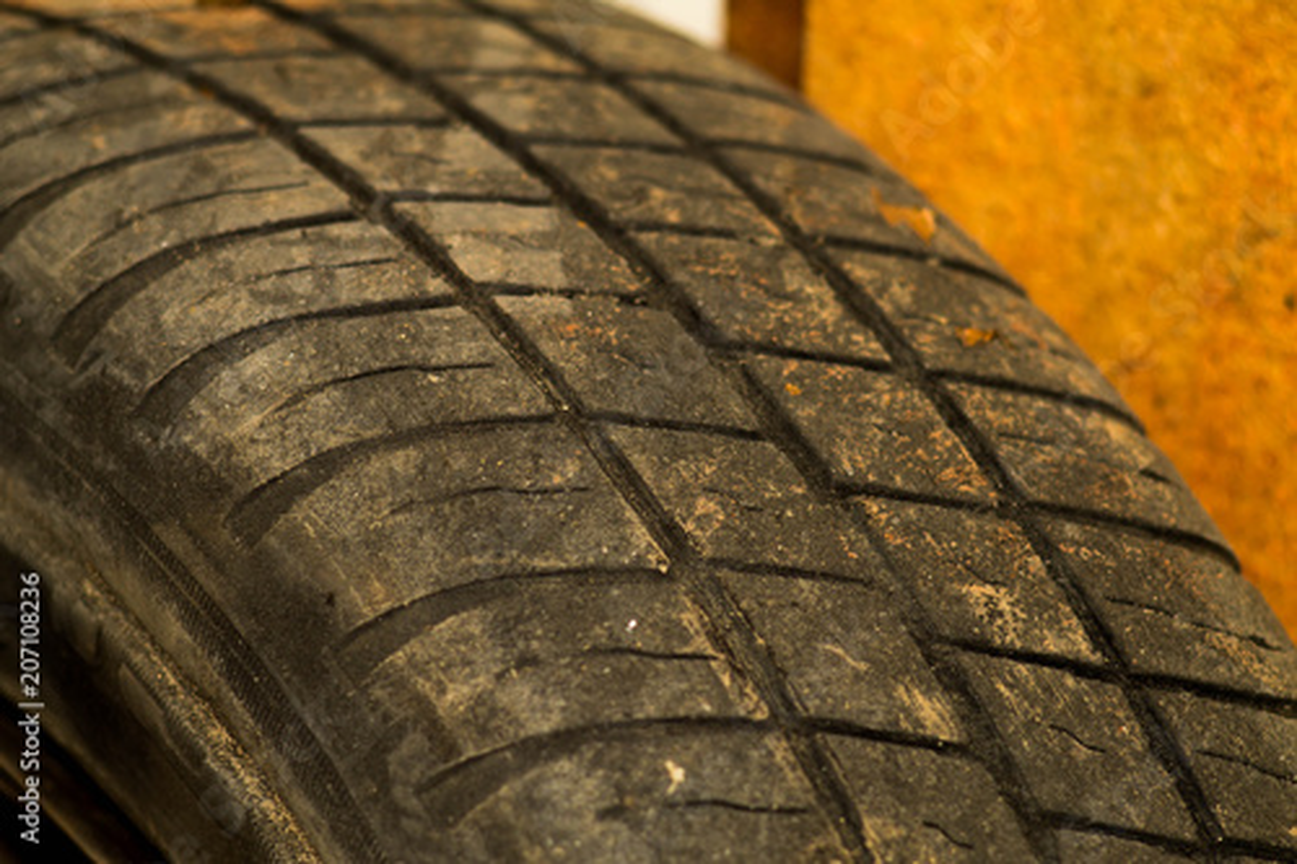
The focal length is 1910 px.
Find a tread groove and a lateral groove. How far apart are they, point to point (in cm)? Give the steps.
Tread groove: pixel (245, 346), depth ~ 23.3 cm
Lateral groove: pixel (154, 271), depth ~ 24.4 cm
Difference across the image ~ 1.7 cm
Depth difference = 24.4 - 23.3 = 1.1 cm
Total distance = sqrt(difference across the image**2 + depth difference**2) = sqrt(1.7**2 + 1.1**2) = 2.0 cm
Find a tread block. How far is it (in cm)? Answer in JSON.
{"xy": [634, 800], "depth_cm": 20.1}
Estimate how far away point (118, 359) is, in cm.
23.8
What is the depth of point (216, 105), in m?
0.273
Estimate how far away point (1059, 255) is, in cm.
32.0
